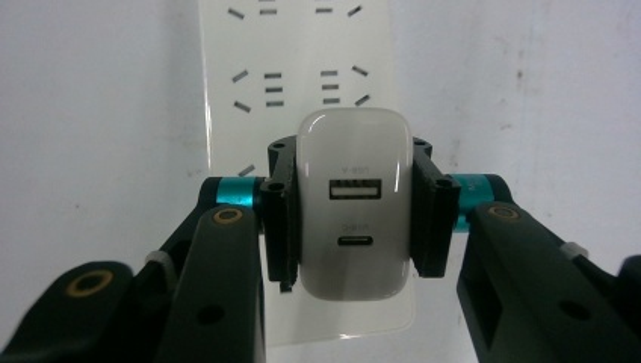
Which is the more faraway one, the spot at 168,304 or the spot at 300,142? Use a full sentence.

Of the spot at 168,304 and the spot at 300,142, the more distant from the viewpoint is the spot at 300,142.

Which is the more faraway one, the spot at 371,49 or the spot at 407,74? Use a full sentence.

Of the spot at 371,49 and the spot at 407,74, the more distant from the viewpoint is the spot at 407,74.

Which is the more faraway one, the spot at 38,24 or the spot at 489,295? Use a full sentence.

Of the spot at 38,24 and the spot at 489,295, the more distant from the viewpoint is the spot at 38,24.

